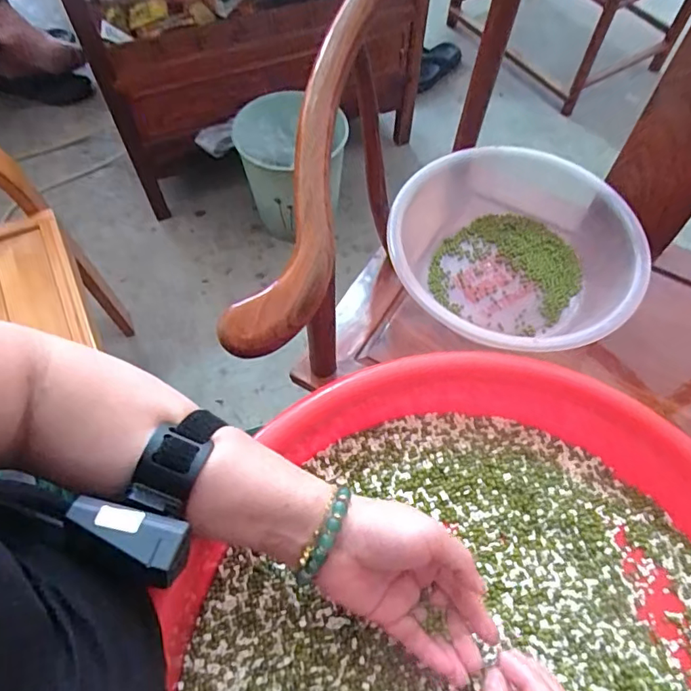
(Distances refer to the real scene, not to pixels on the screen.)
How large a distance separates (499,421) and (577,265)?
31.0 centimetres

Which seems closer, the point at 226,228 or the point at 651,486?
the point at 651,486

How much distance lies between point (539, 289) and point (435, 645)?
0.471 metres

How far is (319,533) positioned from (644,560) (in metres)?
0.318

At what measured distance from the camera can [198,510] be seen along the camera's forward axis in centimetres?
31.9

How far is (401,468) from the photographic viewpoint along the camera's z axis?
449 mm

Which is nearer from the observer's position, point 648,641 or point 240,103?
point 648,641

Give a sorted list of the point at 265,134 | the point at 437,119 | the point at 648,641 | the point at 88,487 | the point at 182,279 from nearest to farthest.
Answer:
the point at 88,487, the point at 648,641, the point at 265,134, the point at 182,279, the point at 437,119

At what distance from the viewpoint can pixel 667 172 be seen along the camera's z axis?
0.640m

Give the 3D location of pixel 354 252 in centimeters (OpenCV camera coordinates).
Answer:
(2.0, -21.2, 118.7)

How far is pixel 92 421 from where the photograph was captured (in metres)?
0.307

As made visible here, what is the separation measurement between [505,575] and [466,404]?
0.152 meters

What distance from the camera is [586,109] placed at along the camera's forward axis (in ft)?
4.512

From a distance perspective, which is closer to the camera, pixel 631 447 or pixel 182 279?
pixel 631 447

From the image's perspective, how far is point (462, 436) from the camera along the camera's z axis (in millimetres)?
475

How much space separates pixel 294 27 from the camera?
3.232ft

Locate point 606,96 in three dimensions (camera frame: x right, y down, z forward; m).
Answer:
(0.680, -0.647, 1.347)

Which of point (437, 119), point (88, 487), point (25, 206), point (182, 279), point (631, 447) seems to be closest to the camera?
point (88, 487)

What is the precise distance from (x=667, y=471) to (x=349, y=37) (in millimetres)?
480

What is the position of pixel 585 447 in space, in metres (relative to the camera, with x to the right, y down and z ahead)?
(0.231, 0.099, 0.486)

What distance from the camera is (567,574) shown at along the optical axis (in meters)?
0.421

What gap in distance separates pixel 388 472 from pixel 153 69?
0.919m

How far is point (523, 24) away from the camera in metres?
1.462
